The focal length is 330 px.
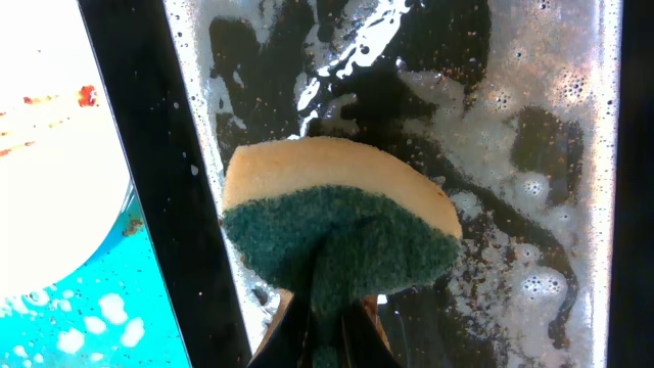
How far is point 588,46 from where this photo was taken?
123 mm

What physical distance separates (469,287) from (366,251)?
0.10 m

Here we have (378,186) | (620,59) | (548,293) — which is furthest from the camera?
(548,293)

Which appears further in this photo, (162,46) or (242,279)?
(242,279)

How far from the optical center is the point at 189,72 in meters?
0.14

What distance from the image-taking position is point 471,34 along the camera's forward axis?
12.7 cm

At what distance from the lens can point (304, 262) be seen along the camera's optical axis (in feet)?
0.27

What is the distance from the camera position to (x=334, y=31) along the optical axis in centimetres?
13.2

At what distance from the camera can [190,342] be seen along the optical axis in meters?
0.13

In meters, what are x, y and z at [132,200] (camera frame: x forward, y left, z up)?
(0.157, 0.092, -0.009)

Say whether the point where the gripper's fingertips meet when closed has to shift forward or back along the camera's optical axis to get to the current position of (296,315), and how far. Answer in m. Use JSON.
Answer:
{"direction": "back", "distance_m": 0.021}

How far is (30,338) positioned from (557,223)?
283 mm

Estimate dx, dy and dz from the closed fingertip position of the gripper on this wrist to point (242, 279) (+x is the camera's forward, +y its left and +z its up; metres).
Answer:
(0.071, 0.040, -0.014)

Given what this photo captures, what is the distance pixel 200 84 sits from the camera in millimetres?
143

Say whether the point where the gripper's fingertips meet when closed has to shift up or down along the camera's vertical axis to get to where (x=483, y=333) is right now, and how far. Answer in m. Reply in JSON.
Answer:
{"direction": "down", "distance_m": 0.038}

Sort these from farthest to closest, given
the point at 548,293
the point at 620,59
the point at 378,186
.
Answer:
the point at 548,293
the point at 620,59
the point at 378,186

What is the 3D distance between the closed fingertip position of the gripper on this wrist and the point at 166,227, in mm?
71

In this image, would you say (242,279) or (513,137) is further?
(242,279)

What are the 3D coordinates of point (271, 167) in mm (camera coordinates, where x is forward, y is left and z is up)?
(82, 13, 4)

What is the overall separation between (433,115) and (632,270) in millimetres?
108

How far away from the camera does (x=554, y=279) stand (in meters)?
0.15

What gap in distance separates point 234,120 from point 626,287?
186 mm

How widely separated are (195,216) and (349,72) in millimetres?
90

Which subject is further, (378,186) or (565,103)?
(565,103)

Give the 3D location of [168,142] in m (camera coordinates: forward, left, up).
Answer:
(0.132, 0.062, 0.016)

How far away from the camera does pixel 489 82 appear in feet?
0.43

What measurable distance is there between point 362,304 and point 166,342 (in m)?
0.15
